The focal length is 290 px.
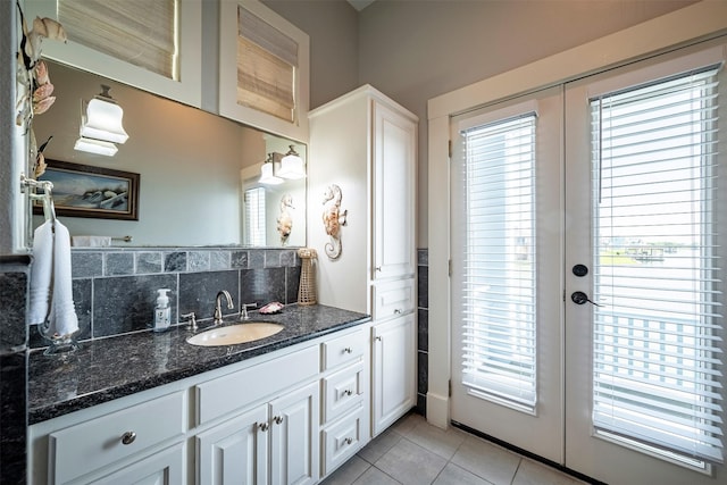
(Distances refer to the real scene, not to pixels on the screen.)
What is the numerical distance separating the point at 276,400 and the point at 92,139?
51.9 inches

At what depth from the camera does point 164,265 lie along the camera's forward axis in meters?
1.37

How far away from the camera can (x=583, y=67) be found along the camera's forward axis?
1.43 m

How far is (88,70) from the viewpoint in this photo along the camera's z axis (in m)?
1.18

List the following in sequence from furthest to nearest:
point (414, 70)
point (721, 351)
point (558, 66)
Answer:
point (414, 70)
point (558, 66)
point (721, 351)

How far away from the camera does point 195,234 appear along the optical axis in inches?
58.4

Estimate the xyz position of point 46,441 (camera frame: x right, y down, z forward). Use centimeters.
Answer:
(-78, 49, 71)

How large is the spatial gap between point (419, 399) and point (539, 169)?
1668 millimetres

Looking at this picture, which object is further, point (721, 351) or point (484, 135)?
point (484, 135)

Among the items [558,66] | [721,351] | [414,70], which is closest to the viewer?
[721,351]

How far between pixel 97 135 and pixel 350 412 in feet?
5.67

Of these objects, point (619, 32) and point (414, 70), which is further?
point (414, 70)

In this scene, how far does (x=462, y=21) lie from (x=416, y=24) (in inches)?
14.2

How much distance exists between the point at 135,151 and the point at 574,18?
7.42 ft

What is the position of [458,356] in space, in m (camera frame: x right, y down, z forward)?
(0.61, 0.73, 1.85)

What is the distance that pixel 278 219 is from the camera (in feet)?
5.99

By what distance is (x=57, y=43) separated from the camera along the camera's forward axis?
1.11 metres

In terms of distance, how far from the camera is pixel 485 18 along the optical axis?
1.77 metres

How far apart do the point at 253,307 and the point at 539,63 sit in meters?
2.09

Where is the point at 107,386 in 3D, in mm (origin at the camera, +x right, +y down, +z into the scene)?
(-700, 394, 786)

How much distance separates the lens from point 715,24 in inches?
45.9

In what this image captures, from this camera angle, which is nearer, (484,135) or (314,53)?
(484,135)

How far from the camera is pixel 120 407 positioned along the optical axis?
0.81 metres
